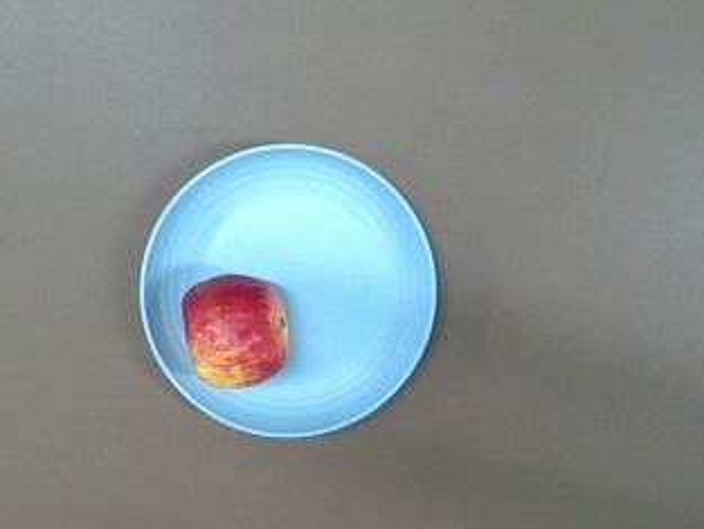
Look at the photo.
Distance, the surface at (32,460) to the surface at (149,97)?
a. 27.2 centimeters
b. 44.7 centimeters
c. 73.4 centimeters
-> a.
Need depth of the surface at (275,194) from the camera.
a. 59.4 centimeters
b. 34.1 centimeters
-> a.
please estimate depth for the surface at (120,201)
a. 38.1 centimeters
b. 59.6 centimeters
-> b.
